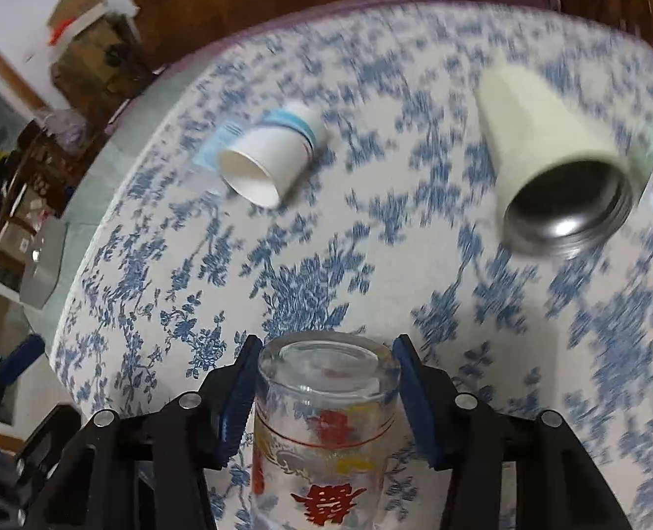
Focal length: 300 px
1. Report the depth value at the spot at pixel x=445, y=292. No need to be exact.
About 18 cm
2. From where the camera is, is the spot at pixel x=574, y=186 the more distant one compared to the spot at pixel x=375, y=467?
Yes
3. How far is the spot at pixel x=247, y=397 away from the spot at pixel x=363, y=363? No need to be exact.
About 4 cm
4. How far is the spot at pixel x=375, y=467 to the spot at pixel x=574, y=186? No need to be exact.
About 20 cm
5. From where this photo was taken, how far away is the spot at pixel x=441, y=17? No need to be exact.
About 36 cm
